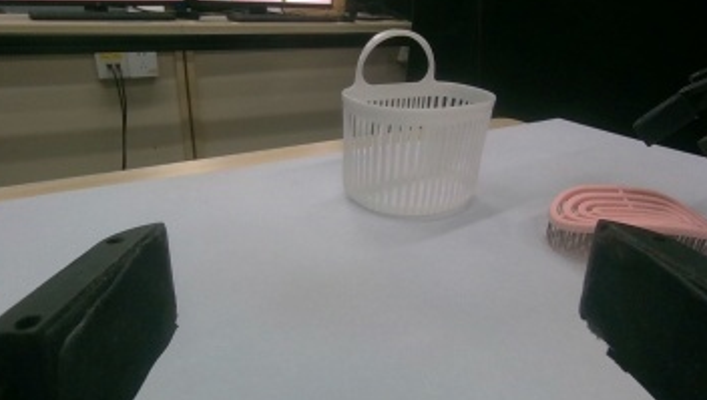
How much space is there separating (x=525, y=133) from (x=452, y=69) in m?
0.775

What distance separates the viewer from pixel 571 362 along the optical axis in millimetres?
234

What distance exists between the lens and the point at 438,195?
0.366 metres

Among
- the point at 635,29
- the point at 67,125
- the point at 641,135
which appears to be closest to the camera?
the point at 641,135

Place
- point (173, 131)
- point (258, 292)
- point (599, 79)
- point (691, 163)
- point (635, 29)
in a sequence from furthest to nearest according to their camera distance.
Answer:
point (173, 131) → point (599, 79) → point (635, 29) → point (691, 163) → point (258, 292)

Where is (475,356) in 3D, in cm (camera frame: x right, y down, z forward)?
(6.5, 8.4, 23.3)

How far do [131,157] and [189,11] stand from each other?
0.623 metres

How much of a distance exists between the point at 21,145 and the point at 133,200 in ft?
3.787

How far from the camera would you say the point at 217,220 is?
352mm

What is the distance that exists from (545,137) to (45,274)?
588 mm

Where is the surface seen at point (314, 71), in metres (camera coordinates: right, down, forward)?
(-0.148, -0.477, 1.630)

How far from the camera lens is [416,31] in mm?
1460

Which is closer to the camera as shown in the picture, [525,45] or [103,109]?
[525,45]

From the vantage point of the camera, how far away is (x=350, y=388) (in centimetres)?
20.8

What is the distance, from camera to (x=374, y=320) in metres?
0.254

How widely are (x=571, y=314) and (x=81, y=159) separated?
1.445 m

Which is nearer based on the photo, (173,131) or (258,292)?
(258,292)

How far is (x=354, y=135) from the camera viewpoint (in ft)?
1.198

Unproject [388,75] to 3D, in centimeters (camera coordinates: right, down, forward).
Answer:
(13.8, -49.5, 175.9)

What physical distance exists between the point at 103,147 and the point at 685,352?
5.033ft

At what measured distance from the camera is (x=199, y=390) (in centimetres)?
20.1

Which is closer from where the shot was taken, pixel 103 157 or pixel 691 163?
pixel 691 163

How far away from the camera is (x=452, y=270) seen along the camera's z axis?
307 mm
